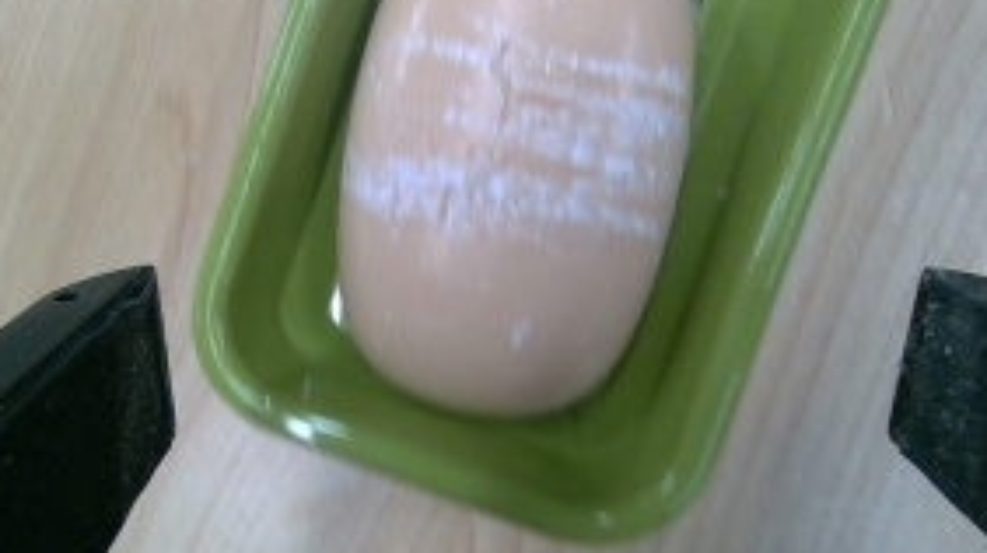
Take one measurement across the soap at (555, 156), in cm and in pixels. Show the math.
Real size ≈ 5.5 cm
Edges: (353, 116), (675, 181)
Size in pixels = sqrt((675 - 353)^2 + (181 - 116)^2) = 328 px
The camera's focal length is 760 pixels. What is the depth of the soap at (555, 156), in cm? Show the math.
Depth = focal length * real size / size in pixels = 760 * 5.5 / 328 = 12.7 cm
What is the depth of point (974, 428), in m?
0.08
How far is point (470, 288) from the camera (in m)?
0.12
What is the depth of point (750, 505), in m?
0.16
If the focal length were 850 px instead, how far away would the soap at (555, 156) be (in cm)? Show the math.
Depth = focal length * real size / size in pixels = 850 * 5.5 / 328 = 14.3 cm
